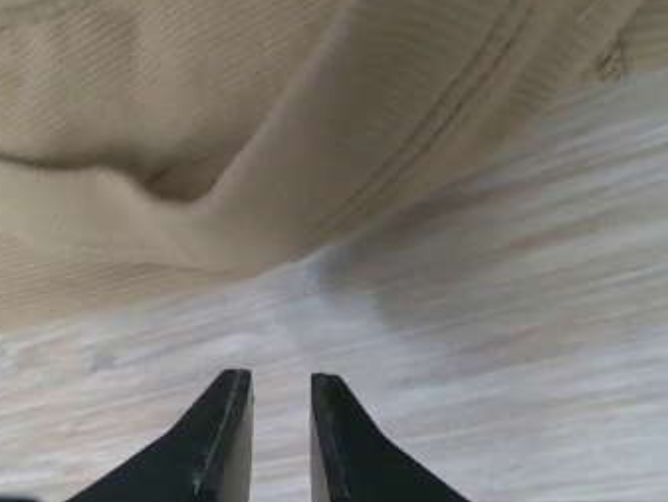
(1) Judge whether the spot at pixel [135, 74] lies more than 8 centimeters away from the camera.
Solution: Yes
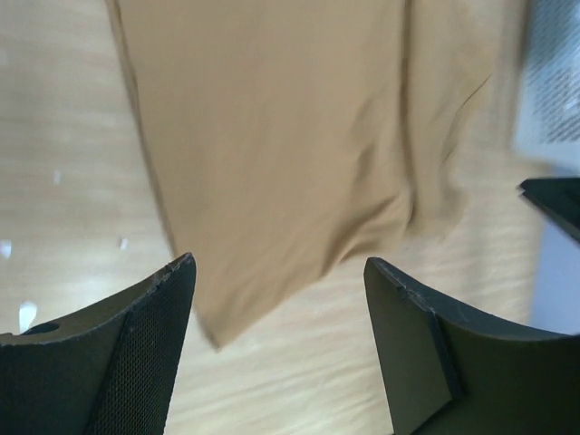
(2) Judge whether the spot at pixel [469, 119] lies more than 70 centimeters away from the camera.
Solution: No
